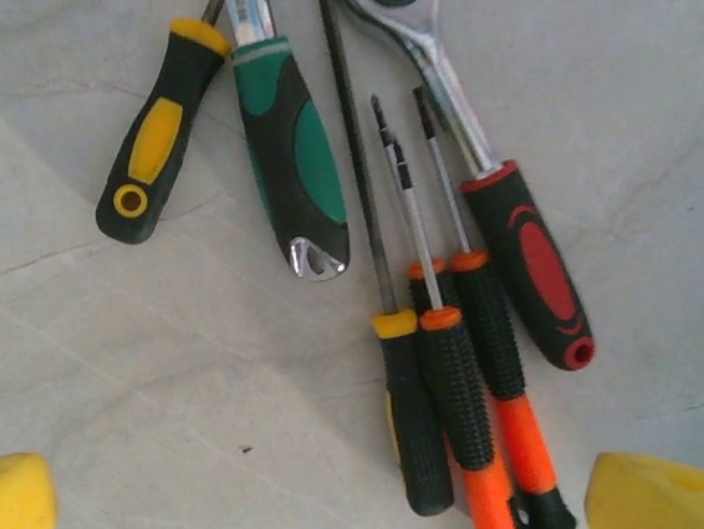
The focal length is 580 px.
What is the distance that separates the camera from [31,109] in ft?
0.49

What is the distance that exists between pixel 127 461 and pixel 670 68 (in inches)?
8.24

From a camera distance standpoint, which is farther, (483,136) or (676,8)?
(676,8)

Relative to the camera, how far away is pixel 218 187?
6.44 inches

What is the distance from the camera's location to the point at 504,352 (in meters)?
0.17

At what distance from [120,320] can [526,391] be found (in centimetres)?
12.9

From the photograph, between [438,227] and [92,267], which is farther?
[438,227]

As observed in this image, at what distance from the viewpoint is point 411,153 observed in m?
0.17

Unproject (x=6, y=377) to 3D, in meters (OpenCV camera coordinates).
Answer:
(-0.097, 0.032, 0.155)

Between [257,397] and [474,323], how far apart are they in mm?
68

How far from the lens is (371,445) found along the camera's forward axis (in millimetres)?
181

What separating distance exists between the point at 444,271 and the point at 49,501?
11.5 cm

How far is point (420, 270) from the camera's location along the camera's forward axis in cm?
16.9

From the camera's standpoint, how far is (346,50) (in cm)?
16.7

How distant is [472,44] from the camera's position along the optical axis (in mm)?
176

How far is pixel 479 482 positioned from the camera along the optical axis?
6.53 inches

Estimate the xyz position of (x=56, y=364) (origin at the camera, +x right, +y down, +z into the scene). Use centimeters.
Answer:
(-8.3, 2.8, 15.8)

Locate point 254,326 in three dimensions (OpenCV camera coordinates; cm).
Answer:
(-2.9, 1.8, 16.9)

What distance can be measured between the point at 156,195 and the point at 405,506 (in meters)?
0.12

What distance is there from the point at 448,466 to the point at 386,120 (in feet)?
0.34
